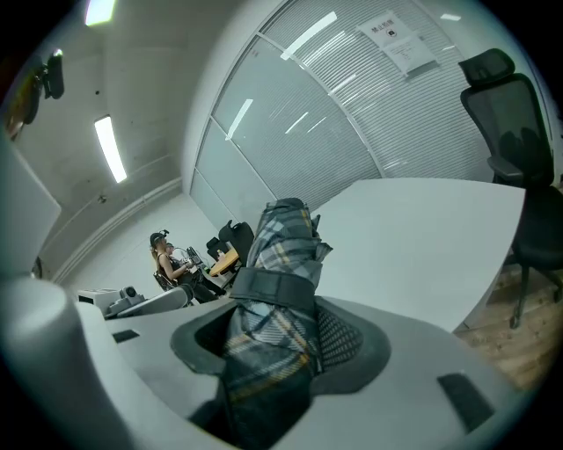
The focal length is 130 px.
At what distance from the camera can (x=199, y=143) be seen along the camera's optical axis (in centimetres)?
151.2

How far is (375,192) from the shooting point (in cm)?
59.3

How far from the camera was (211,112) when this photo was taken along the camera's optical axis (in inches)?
45.73

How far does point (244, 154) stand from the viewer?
52.83 inches

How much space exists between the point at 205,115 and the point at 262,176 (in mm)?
1110

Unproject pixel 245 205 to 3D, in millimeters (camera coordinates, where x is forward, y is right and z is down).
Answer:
(1828, -507, -299)

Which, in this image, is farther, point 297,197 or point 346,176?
point 297,197

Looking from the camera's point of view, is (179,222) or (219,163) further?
(179,222)

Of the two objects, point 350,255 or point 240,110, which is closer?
point 350,255

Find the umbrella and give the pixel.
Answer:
(273, 299)

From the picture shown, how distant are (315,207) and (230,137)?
122.3 centimetres

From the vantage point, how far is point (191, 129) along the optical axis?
1441 millimetres

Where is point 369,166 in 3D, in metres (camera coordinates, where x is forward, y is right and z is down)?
(0.860, 0.666, -0.458)

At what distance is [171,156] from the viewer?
80.10 inches

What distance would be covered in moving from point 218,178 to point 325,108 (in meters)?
1.617

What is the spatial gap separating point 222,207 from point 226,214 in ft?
0.473

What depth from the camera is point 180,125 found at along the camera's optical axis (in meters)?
1.469

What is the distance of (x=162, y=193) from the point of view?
80.54 inches
